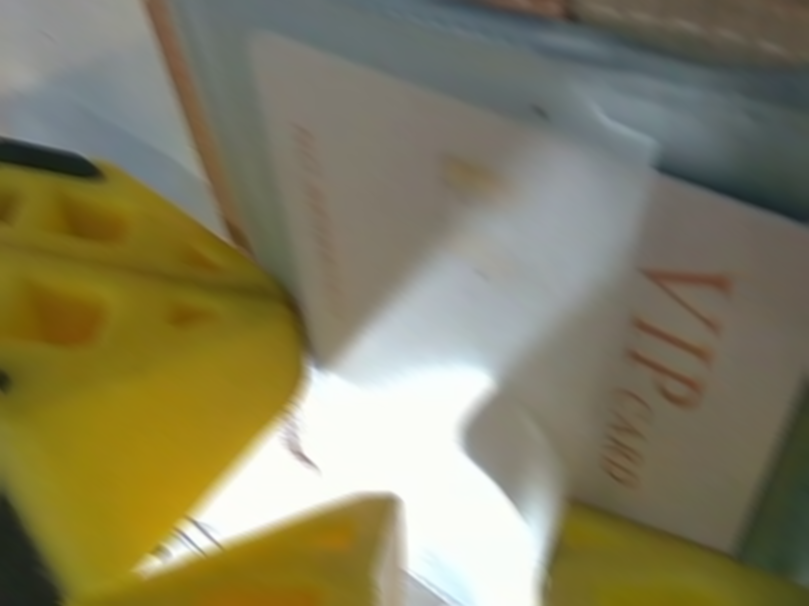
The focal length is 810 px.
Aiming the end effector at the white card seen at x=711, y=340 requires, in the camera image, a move up.
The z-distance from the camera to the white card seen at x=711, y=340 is 59mm.
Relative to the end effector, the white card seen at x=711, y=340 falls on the right.
